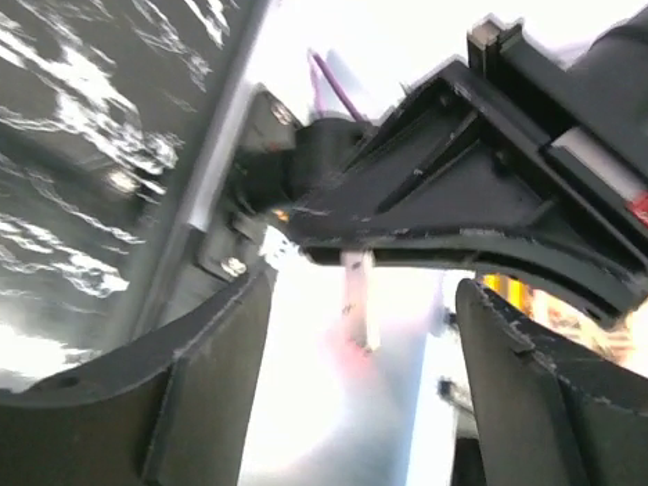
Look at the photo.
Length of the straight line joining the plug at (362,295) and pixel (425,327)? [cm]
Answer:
64.3
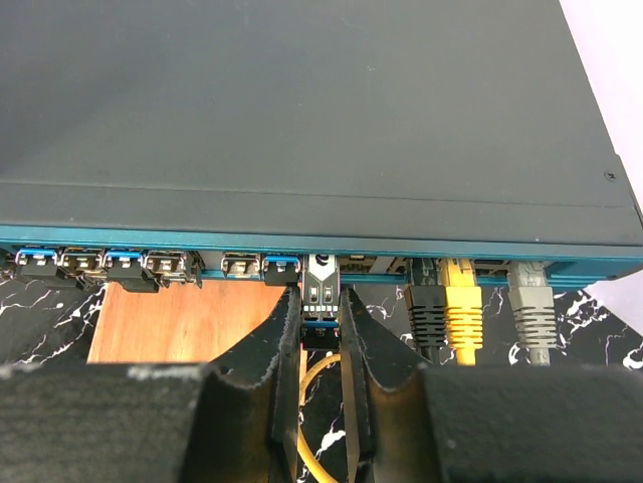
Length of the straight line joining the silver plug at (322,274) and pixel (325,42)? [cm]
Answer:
10.6
